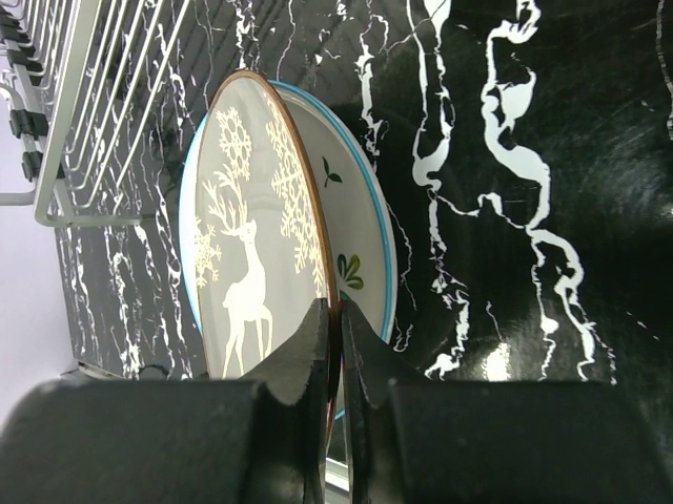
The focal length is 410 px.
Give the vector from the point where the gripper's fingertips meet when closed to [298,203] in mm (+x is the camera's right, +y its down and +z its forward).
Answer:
(-18, -44, 41)

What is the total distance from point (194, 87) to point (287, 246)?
20.8 cm

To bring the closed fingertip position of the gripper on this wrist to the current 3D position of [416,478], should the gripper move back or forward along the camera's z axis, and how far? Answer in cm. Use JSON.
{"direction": "back", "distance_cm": 11.4}

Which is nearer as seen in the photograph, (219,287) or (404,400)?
(404,400)

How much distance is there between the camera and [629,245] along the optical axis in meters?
0.154

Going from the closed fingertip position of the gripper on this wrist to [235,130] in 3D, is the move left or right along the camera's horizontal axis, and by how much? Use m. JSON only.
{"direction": "left", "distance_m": 0.057}

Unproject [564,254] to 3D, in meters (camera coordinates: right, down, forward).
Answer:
(0.093, -0.001, 0.169)

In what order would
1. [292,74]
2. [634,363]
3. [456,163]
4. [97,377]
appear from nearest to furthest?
[634,363] < [456,163] < [292,74] < [97,377]

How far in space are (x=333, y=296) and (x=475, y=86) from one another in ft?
0.394

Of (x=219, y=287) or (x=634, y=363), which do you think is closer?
(x=634, y=363)

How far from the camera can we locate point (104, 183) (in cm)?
48.8

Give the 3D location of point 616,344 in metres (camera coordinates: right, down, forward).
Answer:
(0.109, 0.035, 0.161)

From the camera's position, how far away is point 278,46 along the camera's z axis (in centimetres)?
26.7

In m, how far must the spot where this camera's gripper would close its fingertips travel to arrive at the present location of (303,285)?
0.054

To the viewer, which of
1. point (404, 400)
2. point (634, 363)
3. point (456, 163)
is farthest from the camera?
point (456, 163)

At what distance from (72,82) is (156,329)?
0.845 feet

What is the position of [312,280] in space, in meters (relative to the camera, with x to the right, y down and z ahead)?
(-0.013, 0.011, 0.186)

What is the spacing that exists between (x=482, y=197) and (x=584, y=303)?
0.203 feet

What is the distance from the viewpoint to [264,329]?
0.808 feet

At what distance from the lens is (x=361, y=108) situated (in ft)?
0.751

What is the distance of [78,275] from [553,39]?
2.119 ft

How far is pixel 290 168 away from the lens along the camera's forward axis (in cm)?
18.8

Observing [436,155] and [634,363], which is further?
[436,155]

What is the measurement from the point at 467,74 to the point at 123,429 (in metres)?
0.198

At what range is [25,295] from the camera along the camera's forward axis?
68.9 cm

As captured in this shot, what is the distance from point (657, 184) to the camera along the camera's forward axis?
14.6 centimetres

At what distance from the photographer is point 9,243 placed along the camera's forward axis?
0.676 meters
